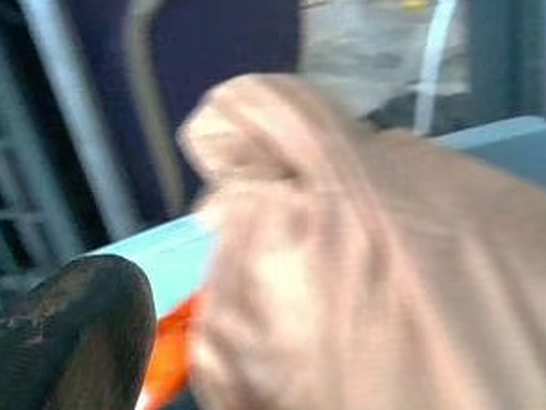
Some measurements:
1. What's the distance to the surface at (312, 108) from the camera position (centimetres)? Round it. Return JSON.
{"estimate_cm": 32}
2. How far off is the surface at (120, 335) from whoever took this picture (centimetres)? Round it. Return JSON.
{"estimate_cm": 9}
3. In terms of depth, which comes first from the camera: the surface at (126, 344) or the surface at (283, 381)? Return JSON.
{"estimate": "surface at (126, 344)"}
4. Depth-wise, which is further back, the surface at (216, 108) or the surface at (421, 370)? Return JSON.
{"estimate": "surface at (216, 108)"}
